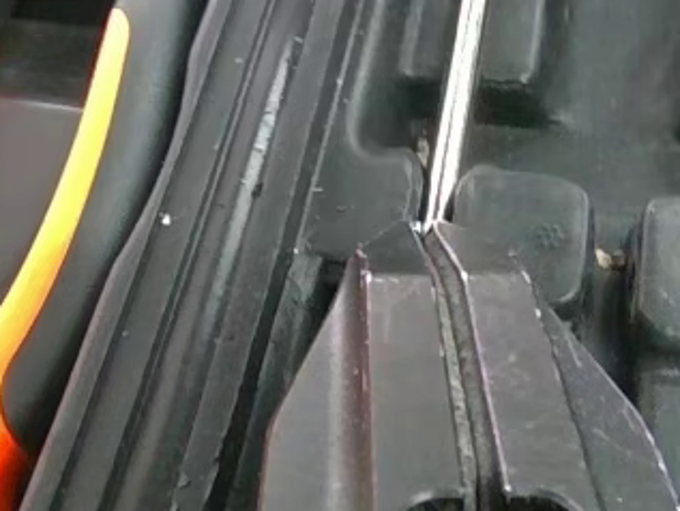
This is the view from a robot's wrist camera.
the thin metal shaft at (468, 13) depth value (m) ... 0.13
real distance pixel (213, 153) to the thin metal shaft at (468, 13) (m) ... 0.05
range offset pixel (548, 74) behind pixel (668, 342) (m) ... 0.03
distance from camera to pixel (134, 492) (m) ... 0.09
camera depth of pixel (595, 451) (m) ... 0.06
